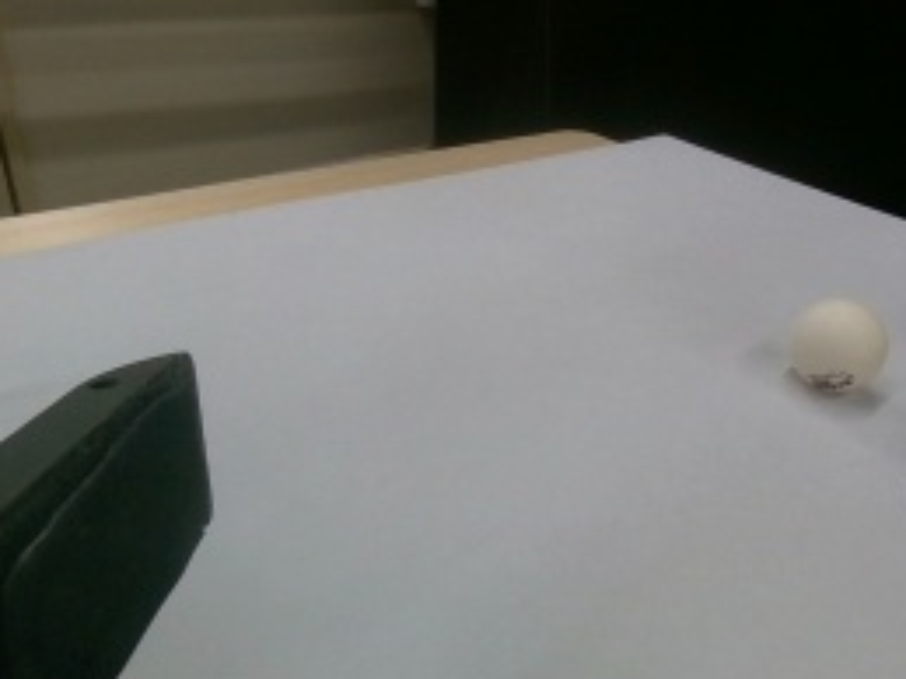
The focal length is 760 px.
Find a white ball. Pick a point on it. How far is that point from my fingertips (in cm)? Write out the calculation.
Where the fingertips would meet: at (551, 383), depth ≈ 11.4 cm
White ball: at (837, 337), depth ≈ 31.4 cm
Forward = object depth - fingertip depth = 31.4 - 11.4 = 20.0 cm
Right of the fingertips ≈ 13.6 cm
Down from the fingertips ≈ -0.6 cm
Distance = √(forward² + right² + down²) = √(20.0² + 13.6² + (-0.6)²) = 24.2 cm
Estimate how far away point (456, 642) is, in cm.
20.8
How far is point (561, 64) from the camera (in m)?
1.413
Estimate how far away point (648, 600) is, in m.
0.227
